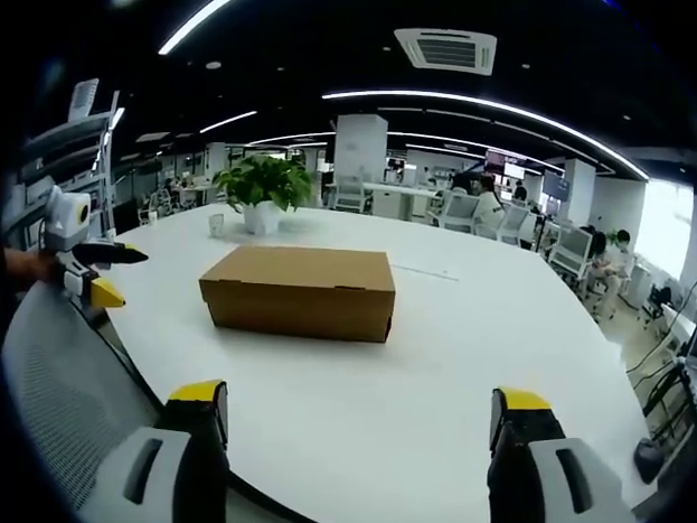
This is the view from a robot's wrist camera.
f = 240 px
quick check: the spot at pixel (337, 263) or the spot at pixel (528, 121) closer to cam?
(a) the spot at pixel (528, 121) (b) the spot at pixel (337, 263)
(b)
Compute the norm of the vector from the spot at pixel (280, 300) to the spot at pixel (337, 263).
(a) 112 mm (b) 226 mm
(a)
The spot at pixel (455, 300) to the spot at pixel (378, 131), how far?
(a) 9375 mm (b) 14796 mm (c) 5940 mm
(c)
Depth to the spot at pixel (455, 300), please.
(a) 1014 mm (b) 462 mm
(b)
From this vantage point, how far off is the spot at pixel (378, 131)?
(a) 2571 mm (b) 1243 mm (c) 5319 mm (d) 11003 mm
(c)
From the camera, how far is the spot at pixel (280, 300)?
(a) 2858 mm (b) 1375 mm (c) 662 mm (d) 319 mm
(d)
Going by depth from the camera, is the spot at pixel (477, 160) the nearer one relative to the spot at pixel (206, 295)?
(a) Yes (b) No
(b)
